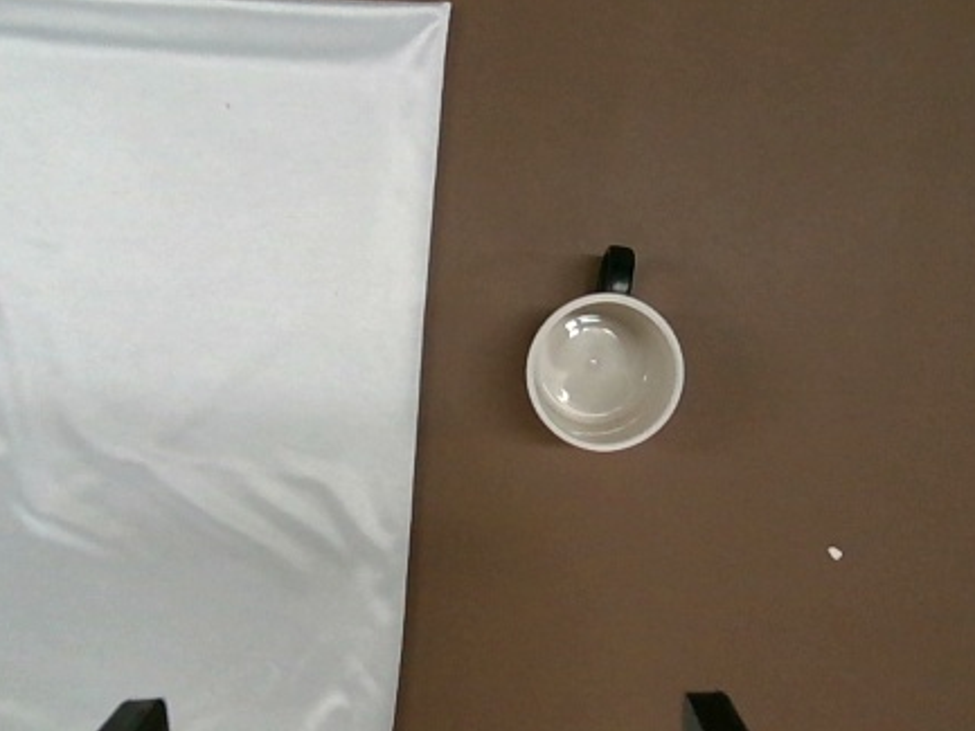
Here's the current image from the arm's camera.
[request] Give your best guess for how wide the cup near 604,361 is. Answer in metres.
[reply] 0.103 m or so.
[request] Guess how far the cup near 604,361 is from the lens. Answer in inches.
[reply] 23.8 in, roughly.
